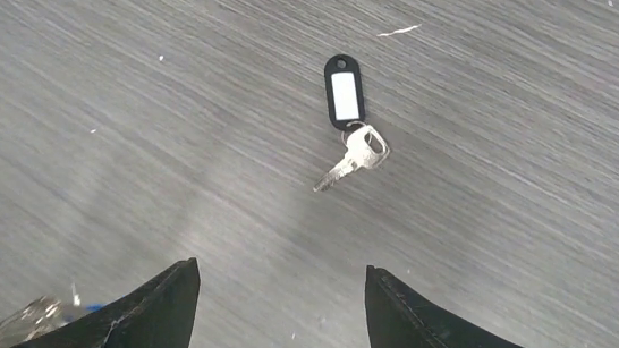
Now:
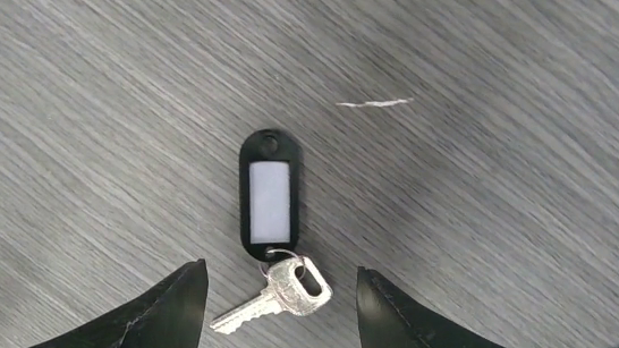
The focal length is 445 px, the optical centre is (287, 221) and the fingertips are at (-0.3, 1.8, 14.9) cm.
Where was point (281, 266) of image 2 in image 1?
[355, 136]
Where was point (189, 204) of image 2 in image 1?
[294, 111]
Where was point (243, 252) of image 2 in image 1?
[331, 128]
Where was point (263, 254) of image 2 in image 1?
[345, 126]
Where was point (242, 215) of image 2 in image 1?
[329, 106]
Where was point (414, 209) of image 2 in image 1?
[432, 87]
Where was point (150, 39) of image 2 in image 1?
[264, 19]
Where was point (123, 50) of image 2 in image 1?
[248, 28]
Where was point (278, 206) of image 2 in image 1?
[350, 98]
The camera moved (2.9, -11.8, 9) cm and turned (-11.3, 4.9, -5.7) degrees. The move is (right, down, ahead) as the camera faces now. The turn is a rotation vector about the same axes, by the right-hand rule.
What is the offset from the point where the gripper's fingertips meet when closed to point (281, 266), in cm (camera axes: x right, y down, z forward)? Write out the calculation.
In image 1: (355, 136)
Lens distortion: small
Corrected for the turn = (355, 136) rotated by (11.3, -4.9, 5.7) degrees = (332, 48)
Parallax in y = 48 - 266 = -218 px
Pixels from centre = 48 - 221 = -173 px
Depth = (focal length × move down - pixels from centre × move ahead) / parallax = (445 × (-11.8) - (-173) × 9) / (-218) = (-5251 - (-1557)) / (-218) = -3694 / (-218) = 16.9 cm
Right of the camera = (x - centre x) × depth / focal length = (281 - 287) × 16.9 / 445 = -0.2 cm
Down from the camera = (y - centre y) × depth / focal length = (266 - 221) × 16.9 / 445 = 1.7 cm
From the fingertips = (right, down, depth) - fingertips = (-0.2, 1.7, 16.9) - (-0.3, 1.8, 14.9) = (0.1, -0.1, 2.0) cm
Between the fingers? maybe
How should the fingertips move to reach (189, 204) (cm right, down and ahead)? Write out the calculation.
In image 1: (294, 111)
Lens distortion: small
Corrected for the turn = (294, 111) rotated by (11.3, -4.9, 5.7) degrees = (271, 11)
Parallax in y = 11 - 204 = -193 px
Pixels from centre = 11 - 221 = -210 px
Depth = (focal length × move down - pixels from centre × move ahead) / parallax = (445 × (-11.8) - (-210) × 9) / (-193) = (-5251 - (-1890)) / (-193) = -3361 / (-193) = 17.4 cm
Right of the camera = (x - centre x) × depth / focal length = (189 - 287) × 17.4 / 445 = -3.8 cm
Down from the camera = (y - centre y) × depth / focal length = (204 - 221) × 17.4 / 445 = -0.7 cm
From the fingertips = (right, down, depth) - fingertips = (-3.8, -0.7, 17.4) - (-0.3, 1.8, 14.9) = (-3.5, -2.5, 2.5) cm
Between the fingers? no
